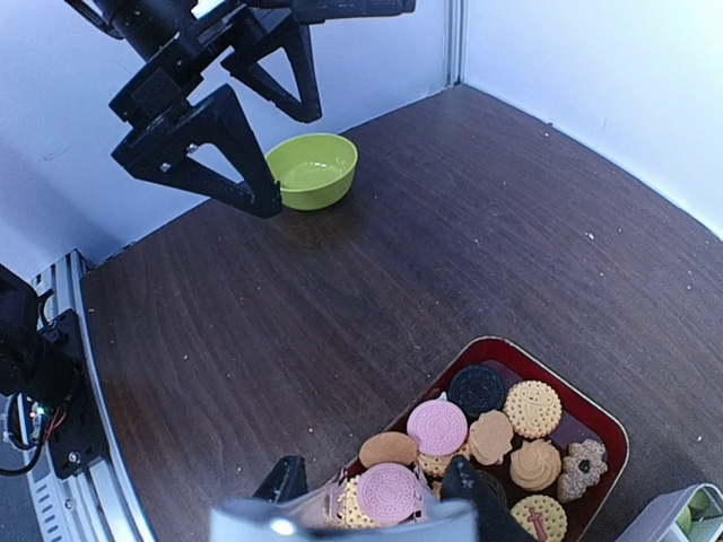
Please tell me the depth of the spot at (147, 202) as seen from the camera.
a. 768 millimetres
b. 472 millimetres
c. 1247 millimetres
d. 291 millimetres
Answer: b. 472 millimetres
Please report the distance between the lens and the spot at (351, 86).
a. 956 millimetres
b. 335 millimetres
c. 566 millimetres
Answer: c. 566 millimetres
Roughly how much farther back than the spot at (584, 343) is the spot at (389, 105)?
a. 323 millimetres
b. 465 millimetres
Answer: a. 323 millimetres
What is the true 3D distance from the spot at (351, 86) to the spot at (179, 384)?
a. 326 millimetres
b. 494 millimetres
Answer: b. 494 millimetres
Estimate the distance from the camera to the spot at (576, 355).
a. 795 millimetres
b. 492 millimetres
c. 189 millimetres
d. 305 millimetres
Answer: d. 305 millimetres
